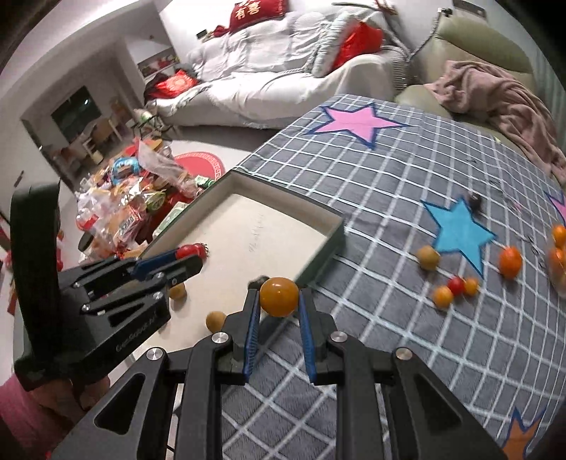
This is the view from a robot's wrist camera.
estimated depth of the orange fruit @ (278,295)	112 mm
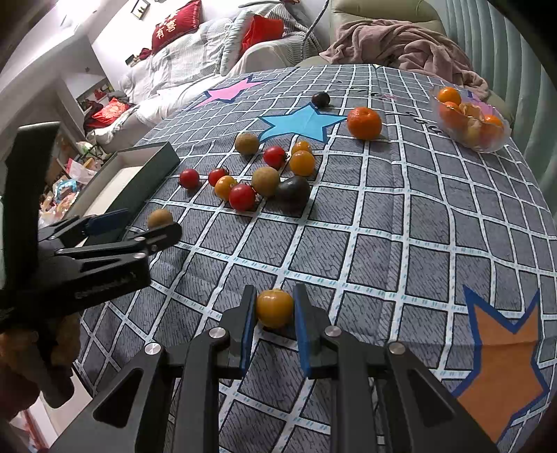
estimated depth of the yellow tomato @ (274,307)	104 mm
